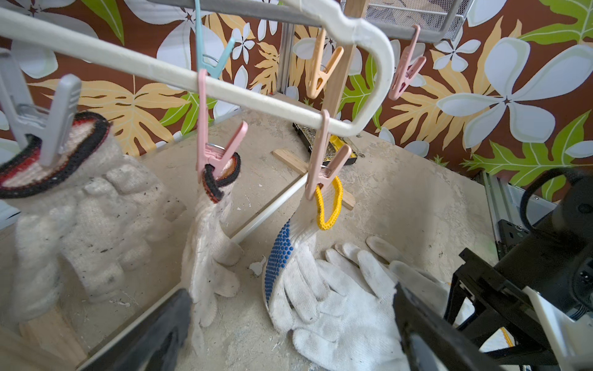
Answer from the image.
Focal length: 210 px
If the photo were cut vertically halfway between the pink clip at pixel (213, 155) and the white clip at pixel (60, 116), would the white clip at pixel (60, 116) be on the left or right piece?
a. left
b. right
a
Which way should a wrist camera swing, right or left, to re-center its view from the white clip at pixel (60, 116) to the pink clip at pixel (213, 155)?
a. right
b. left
a
